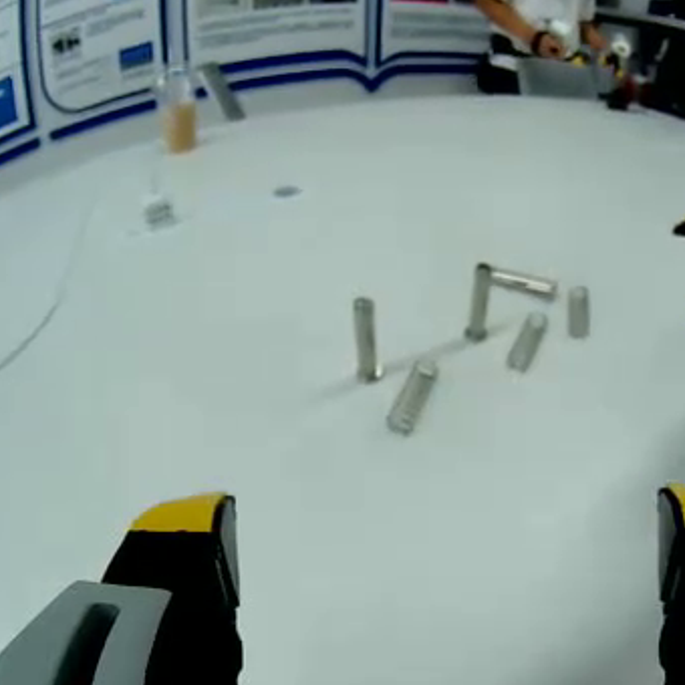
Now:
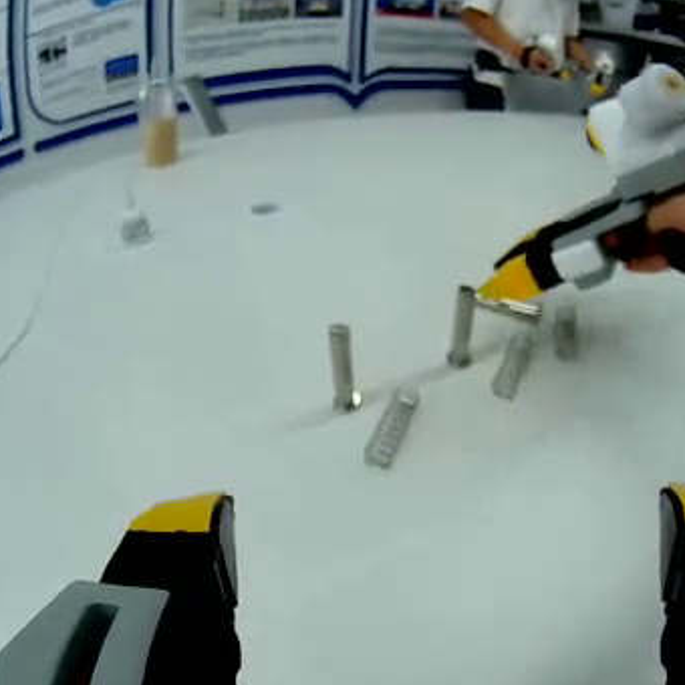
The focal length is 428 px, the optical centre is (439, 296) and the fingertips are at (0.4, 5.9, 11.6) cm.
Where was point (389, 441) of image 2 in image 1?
[409, 411]
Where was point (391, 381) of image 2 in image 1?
[411, 354]
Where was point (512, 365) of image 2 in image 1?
[527, 340]
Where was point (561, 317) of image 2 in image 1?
[574, 295]
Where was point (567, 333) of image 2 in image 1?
[580, 311]
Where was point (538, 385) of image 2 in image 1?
[551, 360]
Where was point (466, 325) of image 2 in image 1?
[483, 301]
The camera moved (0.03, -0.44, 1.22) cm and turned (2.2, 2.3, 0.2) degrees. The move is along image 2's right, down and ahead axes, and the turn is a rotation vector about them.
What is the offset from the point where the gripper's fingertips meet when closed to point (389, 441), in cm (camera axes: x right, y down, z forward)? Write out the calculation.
In image 1: (409, 411)
Lens distortion: too large to triangulate
Depth ≈ 23.0 cm
Right of the camera ≈ -2.8 cm
Down from the camera ≈ 8.2 cm
From the fingertips = (right, down, depth) - fingertips = (-2.8, 8.2, 23.0) - (0.4, 5.9, 11.6) = (-3.2, 2.3, 11.4) cm
Is that point where the fingertips would close? no
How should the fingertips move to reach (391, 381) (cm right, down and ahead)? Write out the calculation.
In image 1: (411, 354)
Lens distortion: small
Without the rotation = (411, 354) rotated by (-2.2, -2.3, -0.2) degrees = (394, 371)
Parallax in y = 371 - 381 = -10 px
Pixels from centre = 371 - 296 = 75 px
Depth = (focal length * move down - pixels from centre * move ahead) / parallax = (428 * (-0.44) - 75 * 1.22) / (-10) = (-188.32 - 91.5) / (-10) = -279.82 / (-10) = 28.0 cm
Right of the camera ≈ -3.2 cm
Down from the camera ≈ 5.7 cm
From the fingertips = (right, down, depth) - fingertips = (-3.2, 5.7, 28.0) - (0.4, 5.9, 11.6) = (-3.6, -0.2, 16.4) cm
Is that point where the fingertips would close? no
